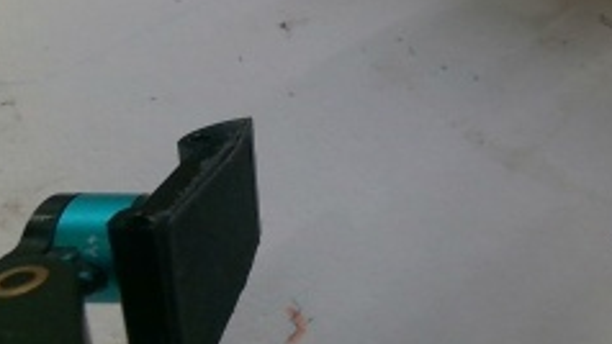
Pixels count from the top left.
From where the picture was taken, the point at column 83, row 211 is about 9 cm away.
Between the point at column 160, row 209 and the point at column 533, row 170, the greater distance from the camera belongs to the point at column 533, row 170.
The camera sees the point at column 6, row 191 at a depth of 21 cm.
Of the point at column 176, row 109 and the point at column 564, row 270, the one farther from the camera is the point at column 176, row 109.
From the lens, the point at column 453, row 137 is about 20 cm away.
